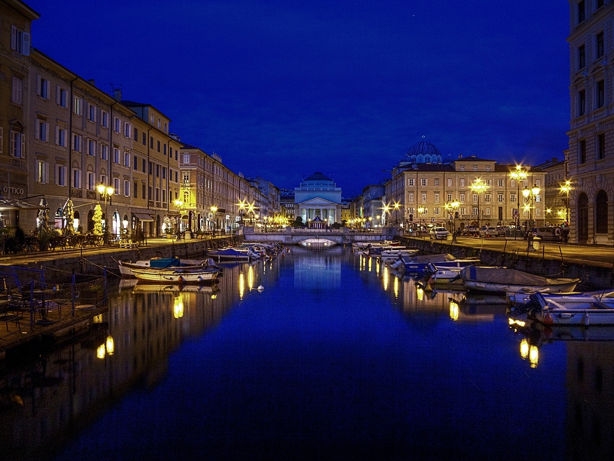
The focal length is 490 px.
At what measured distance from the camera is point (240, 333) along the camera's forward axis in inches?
693

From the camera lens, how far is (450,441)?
873 centimetres

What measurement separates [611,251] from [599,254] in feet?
7.25

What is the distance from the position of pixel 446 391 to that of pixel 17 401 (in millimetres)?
9414

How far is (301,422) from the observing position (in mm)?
9523

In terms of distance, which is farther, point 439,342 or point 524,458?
point 439,342

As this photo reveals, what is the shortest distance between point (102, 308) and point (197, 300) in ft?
28.4

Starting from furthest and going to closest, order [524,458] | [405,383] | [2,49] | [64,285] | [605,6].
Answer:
[605,6] > [2,49] > [64,285] > [405,383] > [524,458]

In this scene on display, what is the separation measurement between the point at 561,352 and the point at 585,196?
1157 inches

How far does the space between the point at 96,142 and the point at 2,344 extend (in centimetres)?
3712

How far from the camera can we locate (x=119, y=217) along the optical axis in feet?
166

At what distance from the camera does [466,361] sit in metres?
14.1

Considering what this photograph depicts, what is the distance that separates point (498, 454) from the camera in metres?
8.28

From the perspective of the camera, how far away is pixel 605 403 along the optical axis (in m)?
10.5

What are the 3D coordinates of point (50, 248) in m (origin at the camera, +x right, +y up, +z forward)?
(-16.73, -1.17, 31.80)

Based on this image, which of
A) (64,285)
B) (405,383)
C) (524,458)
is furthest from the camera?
(64,285)

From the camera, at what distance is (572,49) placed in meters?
40.3

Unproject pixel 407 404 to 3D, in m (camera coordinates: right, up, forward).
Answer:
(2.18, -3.76, 10.52)

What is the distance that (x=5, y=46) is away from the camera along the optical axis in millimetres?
30125

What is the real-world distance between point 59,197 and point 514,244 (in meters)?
42.4

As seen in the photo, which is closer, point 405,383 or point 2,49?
point 405,383

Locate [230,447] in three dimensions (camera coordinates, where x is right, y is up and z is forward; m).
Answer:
(-1.33, -3.76, 8.43)

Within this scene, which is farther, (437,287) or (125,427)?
(437,287)
